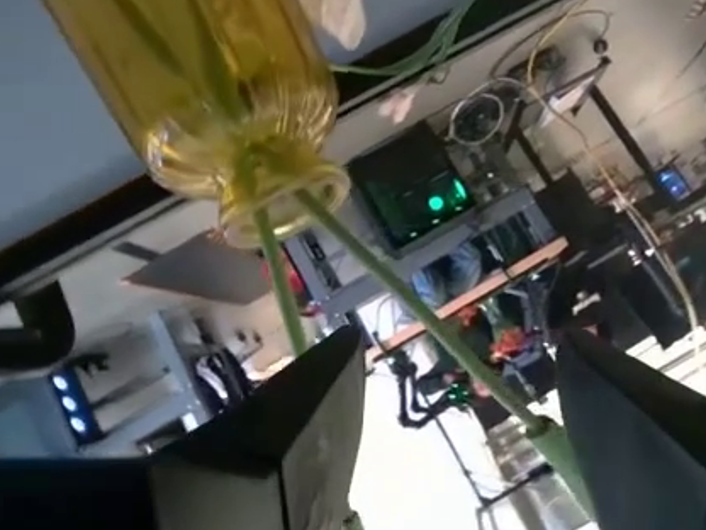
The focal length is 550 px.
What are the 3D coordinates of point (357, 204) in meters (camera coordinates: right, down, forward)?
(0.030, -0.295, 2.698)

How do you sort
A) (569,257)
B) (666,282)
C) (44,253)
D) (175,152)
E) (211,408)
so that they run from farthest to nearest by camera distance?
(211,408) > (569,257) > (666,282) > (44,253) > (175,152)

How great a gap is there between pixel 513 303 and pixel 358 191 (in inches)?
41.82

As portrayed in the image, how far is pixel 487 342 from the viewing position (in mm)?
2957

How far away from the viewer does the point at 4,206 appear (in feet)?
0.90

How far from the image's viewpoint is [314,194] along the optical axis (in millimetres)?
142

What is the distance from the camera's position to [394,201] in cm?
258.0

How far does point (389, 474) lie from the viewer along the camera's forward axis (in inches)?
145.67

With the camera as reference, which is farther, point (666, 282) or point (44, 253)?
point (666, 282)

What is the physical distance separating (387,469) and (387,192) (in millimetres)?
2053

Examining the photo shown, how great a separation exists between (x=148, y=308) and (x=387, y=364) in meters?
1.30

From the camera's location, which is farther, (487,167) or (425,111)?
(487,167)

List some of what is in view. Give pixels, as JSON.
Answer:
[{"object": "tulip stem", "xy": [435, 327]}]

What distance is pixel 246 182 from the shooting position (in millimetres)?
135

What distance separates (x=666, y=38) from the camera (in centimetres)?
305.1

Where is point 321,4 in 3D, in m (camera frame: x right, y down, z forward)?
(-0.007, -0.060, 0.126)

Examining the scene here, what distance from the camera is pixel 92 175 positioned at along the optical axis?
287 millimetres

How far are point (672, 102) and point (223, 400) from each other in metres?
4.17
